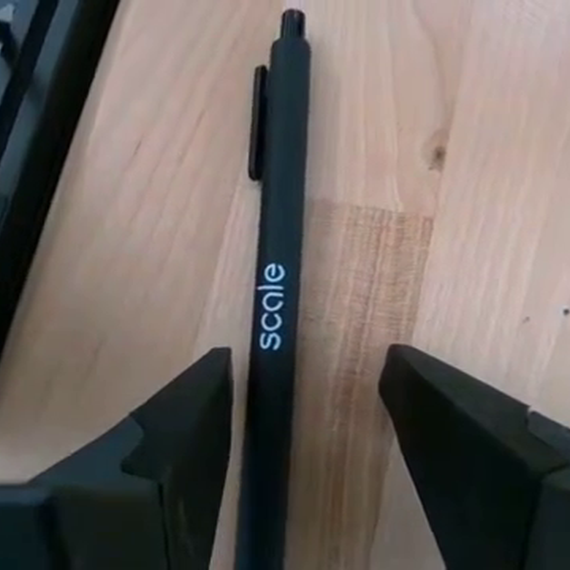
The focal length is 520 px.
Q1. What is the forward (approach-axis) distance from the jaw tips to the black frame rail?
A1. approximately 1.0 in

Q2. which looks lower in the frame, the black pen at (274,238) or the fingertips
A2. the fingertips

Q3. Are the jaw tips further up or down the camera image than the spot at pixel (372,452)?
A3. up

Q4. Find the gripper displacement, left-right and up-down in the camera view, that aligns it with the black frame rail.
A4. 2.5 in left, then 2.0 in up

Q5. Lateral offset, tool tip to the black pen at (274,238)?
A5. 0.4 in left

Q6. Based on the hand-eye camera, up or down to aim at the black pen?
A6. up

